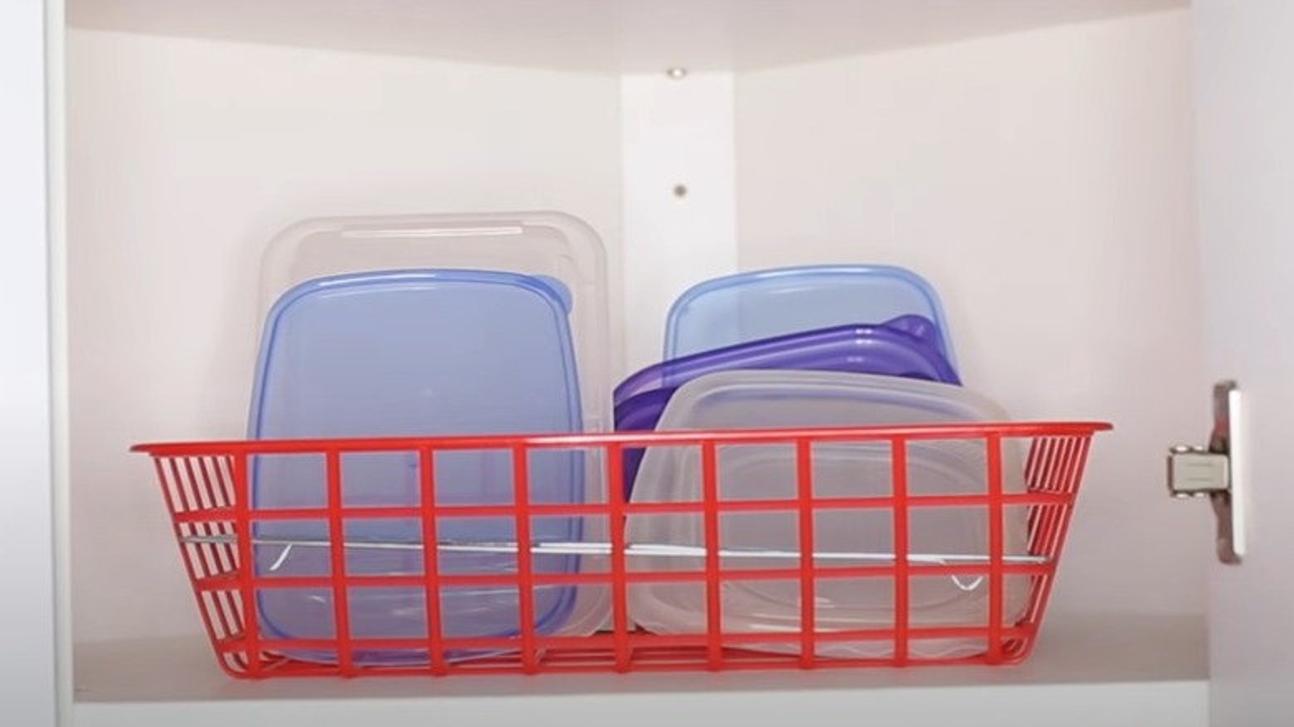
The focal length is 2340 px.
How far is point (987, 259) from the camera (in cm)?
111.3
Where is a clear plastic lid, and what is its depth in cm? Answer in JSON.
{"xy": [833, 523], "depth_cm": 93.9}
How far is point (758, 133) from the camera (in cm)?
116.0
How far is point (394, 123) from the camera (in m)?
1.128
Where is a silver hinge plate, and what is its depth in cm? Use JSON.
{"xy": [1216, 472], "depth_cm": 82.5}
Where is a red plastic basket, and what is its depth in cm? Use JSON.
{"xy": [617, 648], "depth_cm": 86.8}
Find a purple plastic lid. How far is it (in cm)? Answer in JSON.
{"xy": [787, 352], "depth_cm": 99.8}
